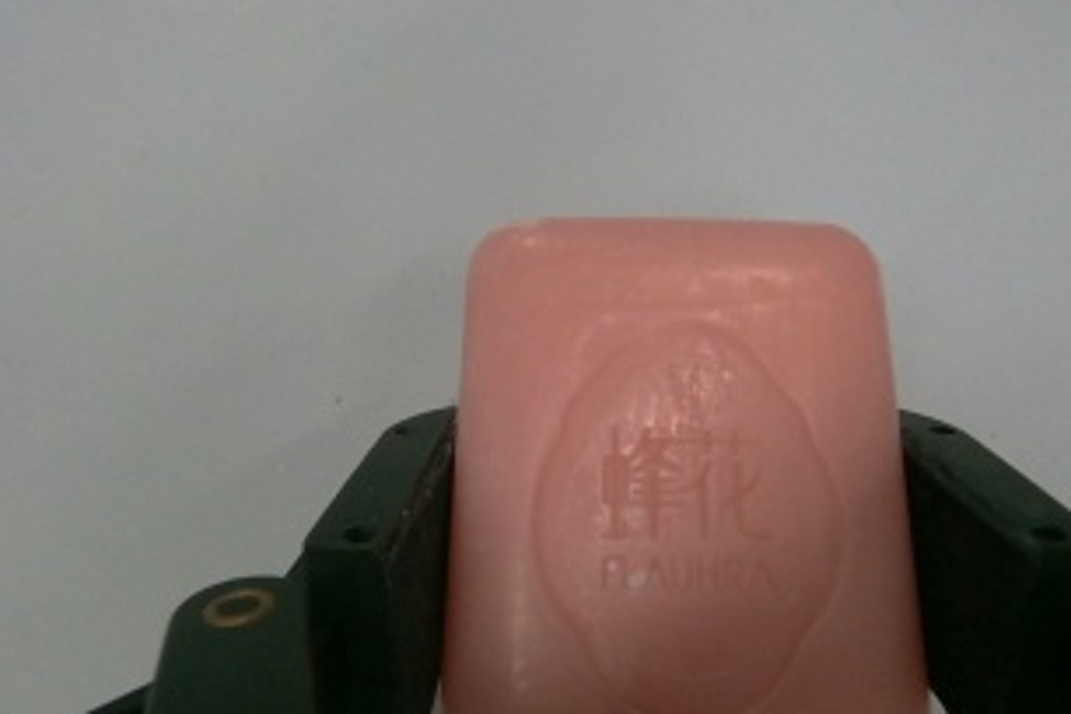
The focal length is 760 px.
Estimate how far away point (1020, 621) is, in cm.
6.6
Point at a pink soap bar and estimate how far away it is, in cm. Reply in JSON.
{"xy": [684, 691], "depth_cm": 7.0}
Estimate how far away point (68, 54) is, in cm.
13.9
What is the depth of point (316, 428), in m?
0.119
